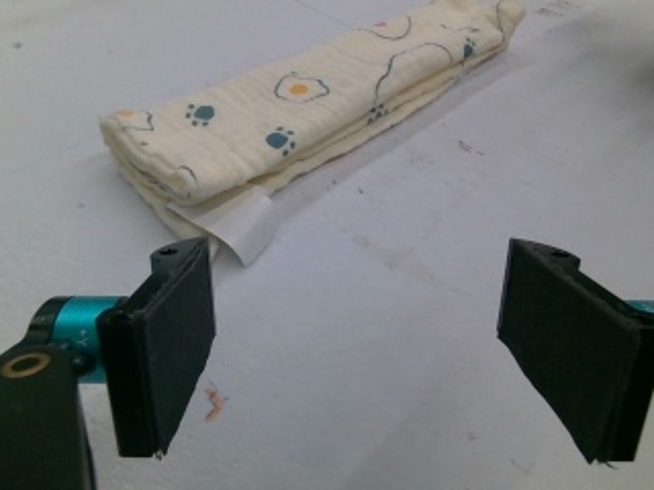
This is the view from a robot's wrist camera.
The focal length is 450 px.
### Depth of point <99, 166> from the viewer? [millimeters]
About 214 mm

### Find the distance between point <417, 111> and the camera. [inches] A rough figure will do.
About 11 in

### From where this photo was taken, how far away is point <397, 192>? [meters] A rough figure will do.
About 0.22 m

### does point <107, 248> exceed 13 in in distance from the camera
No

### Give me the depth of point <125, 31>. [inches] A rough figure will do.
About 12 in

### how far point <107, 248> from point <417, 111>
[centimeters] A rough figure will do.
About 19 cm

